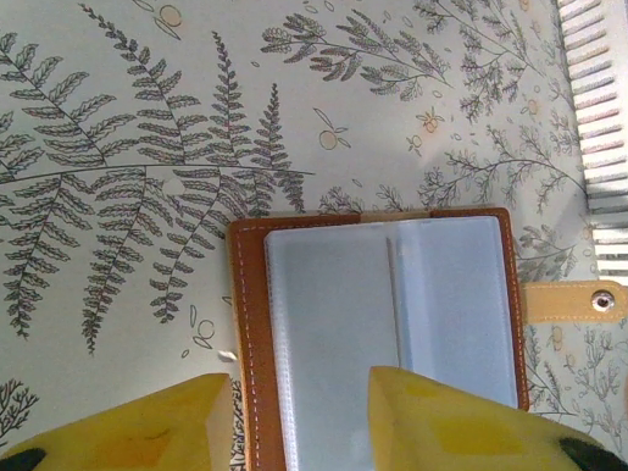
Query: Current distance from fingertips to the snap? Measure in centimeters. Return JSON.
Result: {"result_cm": 20.7}
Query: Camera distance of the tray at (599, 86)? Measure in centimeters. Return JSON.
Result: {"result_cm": 28.8}
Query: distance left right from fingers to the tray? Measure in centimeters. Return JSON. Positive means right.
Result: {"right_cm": 18.5}
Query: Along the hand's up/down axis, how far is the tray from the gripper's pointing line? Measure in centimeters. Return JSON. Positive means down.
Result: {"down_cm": -2.0}
